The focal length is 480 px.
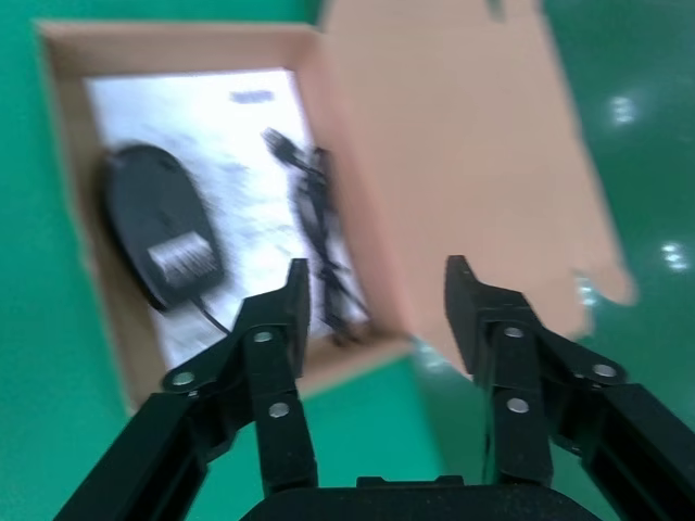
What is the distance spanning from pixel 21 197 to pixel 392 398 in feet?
1.00

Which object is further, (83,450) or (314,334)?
(314,334)

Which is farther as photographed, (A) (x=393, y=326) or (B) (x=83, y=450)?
(A) (x=393, y=326)

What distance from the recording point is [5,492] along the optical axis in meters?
0.26

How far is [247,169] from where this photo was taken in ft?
1.23

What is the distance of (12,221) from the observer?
0.961ft

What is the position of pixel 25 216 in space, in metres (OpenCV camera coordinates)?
(-0.202, -0.028, 0.297)

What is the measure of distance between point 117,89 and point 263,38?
0.371 feet

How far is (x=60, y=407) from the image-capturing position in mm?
283

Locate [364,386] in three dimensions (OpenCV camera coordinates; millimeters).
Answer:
(14, 103, 384)

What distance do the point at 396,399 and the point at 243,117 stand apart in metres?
0.27

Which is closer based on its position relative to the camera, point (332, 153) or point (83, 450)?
point (83, 450)

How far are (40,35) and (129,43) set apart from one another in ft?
0.17

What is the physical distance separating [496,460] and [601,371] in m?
0.04

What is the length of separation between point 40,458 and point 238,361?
0.24 m

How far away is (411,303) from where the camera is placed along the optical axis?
357mm

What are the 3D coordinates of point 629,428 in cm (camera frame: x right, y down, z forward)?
(5.4, 3.2, 8.9)

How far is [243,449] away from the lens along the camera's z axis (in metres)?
0.33

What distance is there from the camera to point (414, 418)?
1.313 feet

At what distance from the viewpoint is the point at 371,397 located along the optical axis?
1.262ft

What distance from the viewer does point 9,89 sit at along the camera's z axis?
1.010 feet
